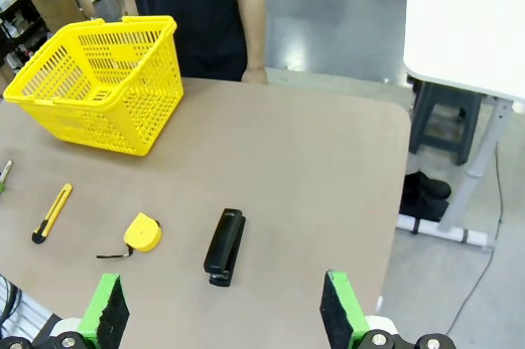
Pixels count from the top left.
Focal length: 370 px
<question>real length of the black stapler seen at (225,244)?
1) 0.218 meters
2) 0.117 meters</question>
<answer>2</answer>
<question>Tell me the width of the black stapler seen at (225,244) in the real world.
1) 0.040 meters
2) 0.023 meters</question>
<answer>1</answer>
<question>Estimate the distance from the camera to the basket seen at (82,83).
1) 1.883 meters
2) 0.411 meters
3) 0.880 meters
4) 4.031 meters</question>
<answer>3</answer>
<question>I'd like the distance from the camera to the black stapler seen at (225,244).
1) 1.214 meters
2) 0.529 meters
3) 1.840 meters
4) 0.801 meters</question>
<answer>2</answer>
